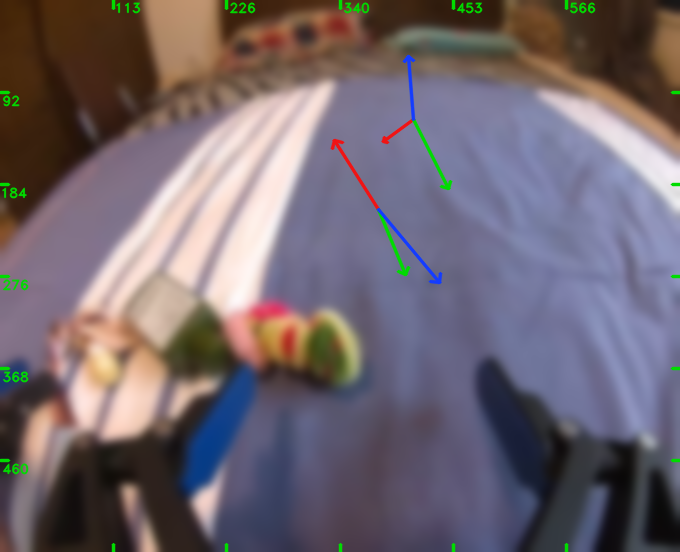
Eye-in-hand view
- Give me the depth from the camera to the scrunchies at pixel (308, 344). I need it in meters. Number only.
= 0.130
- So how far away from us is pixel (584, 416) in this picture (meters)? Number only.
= 0.099
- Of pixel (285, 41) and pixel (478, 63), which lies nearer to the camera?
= pixel (478, 63)
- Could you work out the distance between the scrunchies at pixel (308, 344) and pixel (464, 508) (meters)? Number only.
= 0.093
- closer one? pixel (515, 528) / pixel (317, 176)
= pixel (515, 528)
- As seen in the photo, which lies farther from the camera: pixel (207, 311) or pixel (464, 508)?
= pixel (207, 311)
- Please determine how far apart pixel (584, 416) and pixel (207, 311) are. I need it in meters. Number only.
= 0.191
